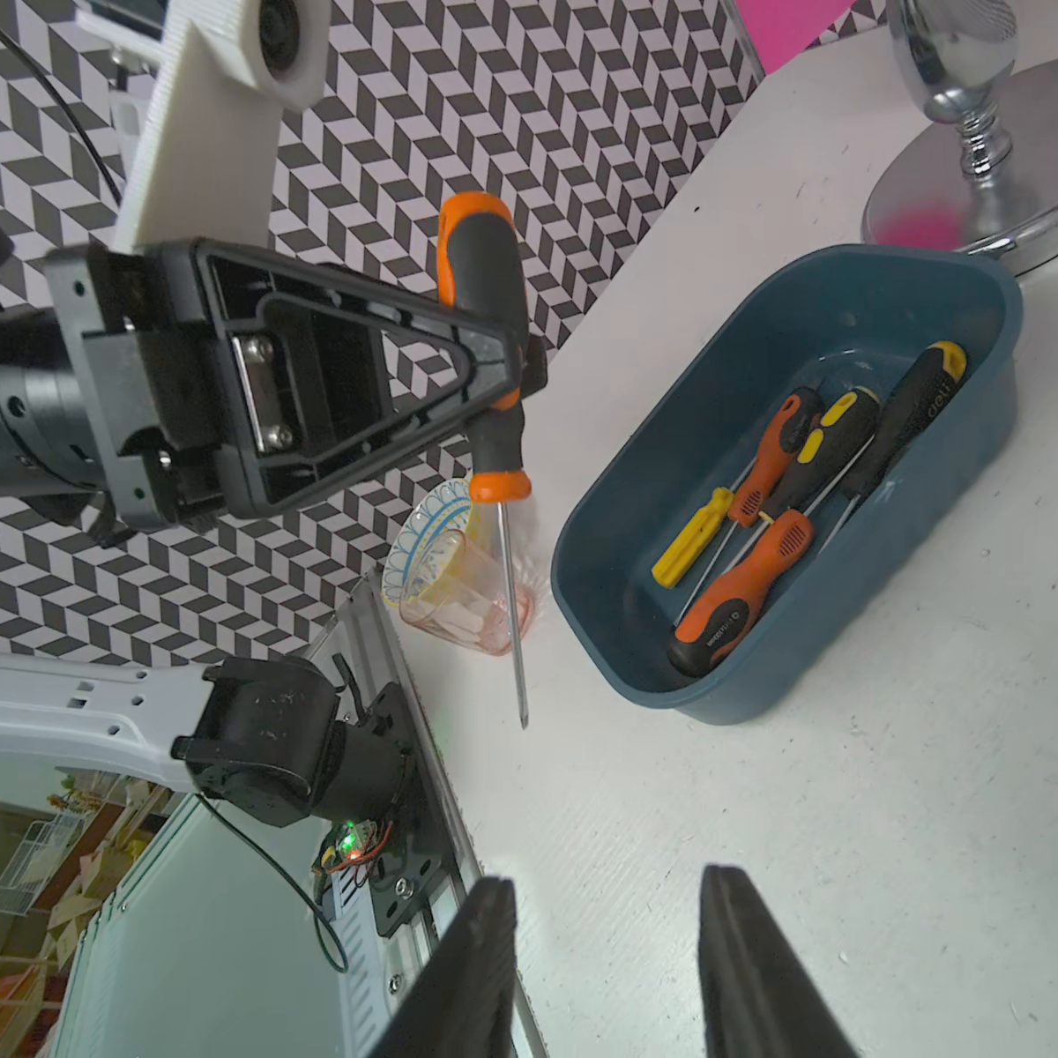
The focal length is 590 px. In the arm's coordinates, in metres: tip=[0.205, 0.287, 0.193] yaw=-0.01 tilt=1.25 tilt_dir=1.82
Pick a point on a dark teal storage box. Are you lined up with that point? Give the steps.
Dark teal storage box: pixel (734, 707)
Spot straight below the gripper: (907, 1002)
Gap right in the image ≈ -0.031 m
Gap up in the image ≈ 0.101 m
Image right, in the arm's axes = (cos(yaw), sin(yaw)) = (cos(-0.01), sin(-0.01)) = (1.000, -0.010)
Image up, in the arm's axes = (-sin(yaw), cos(yaw)) = (0.010, 1.000)
Move = gap right * image right + gap up * image up = -0.031 * (1.000, -0.010) + 0.101 * (0.010, 1.000) = (-0.030, 0.101) m
New position = tip + move = (0.205, 0.287) + (-0.030, 0.101) = (0.175, 0.388) m
Length of the move = sqrt((-0.030)^2 + 0.101^2) = 0.105 m
Lined up (within 0.02 m)? 0.105 >= 0.02, so no
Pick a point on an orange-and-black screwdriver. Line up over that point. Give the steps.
Orange-and-black screwdriver: pixel (483, 301)
Spot straight below the gripper: (907, 1002)
Gap right in the image ≈ -0.007 m
Gap up in the image ≈ 0.127 m
Image right, in the arm's axes = (cos(yaw), sin(yaw)) = (cos(-0.01), sin(-0.01)) = (1.000, -0.010)
Image up, in the arm's axes = (-sin(yaw), cos(yaw)) = (0.010, 1.000)
Move = gap right * image right + gap up * image up = -0.007 * (1.000, -0.010) + 0.127 * (0.010, 1.000) = (-0.006, 0.127) m
New position = tip + move = (0.205, 0.287) + (-0.006, 0.127) = (0.199, 0.414) m
Length of the move = sqrt((-0.006)^2 + 0.127^2) = 0.127 m
Already lined up (within 0.02 m)? 0.127 >= 0.02, so no
